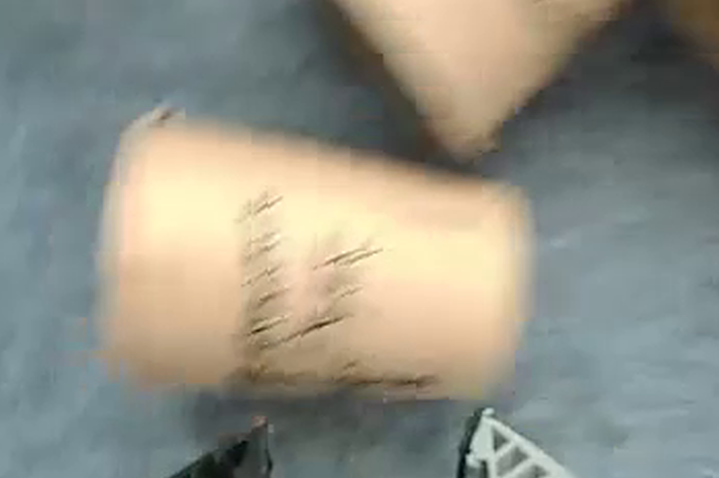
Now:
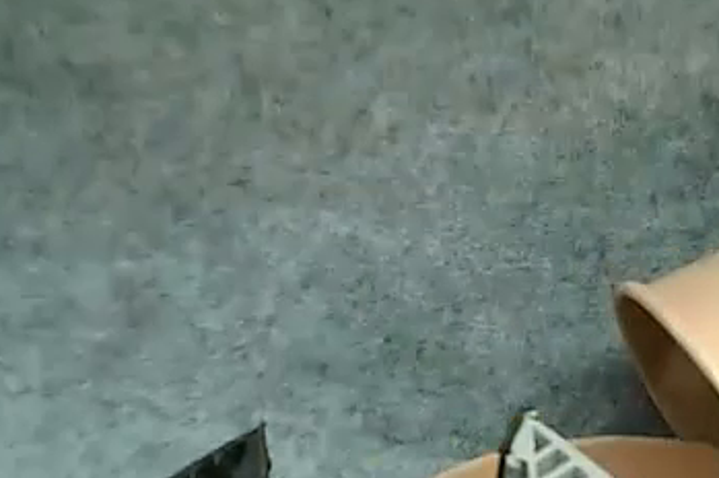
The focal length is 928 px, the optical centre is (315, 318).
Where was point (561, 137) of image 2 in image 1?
out of view
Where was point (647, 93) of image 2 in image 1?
out of view
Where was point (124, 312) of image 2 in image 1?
out of view
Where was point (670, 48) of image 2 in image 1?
out of view
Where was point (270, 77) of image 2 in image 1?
out of view
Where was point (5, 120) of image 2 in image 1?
out of view
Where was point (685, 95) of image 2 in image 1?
out of view
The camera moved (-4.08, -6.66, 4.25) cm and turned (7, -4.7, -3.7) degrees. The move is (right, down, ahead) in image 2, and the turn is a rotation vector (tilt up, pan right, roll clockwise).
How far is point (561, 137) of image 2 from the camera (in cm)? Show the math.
Same point in image 1: out of view, so can't triangulate
Estimated depth ≈ 21.8 cm
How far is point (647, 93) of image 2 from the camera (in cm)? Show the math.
Same point in image 1: out of view, so can't triangulate
Estimated depth ≈ 21.4 cm
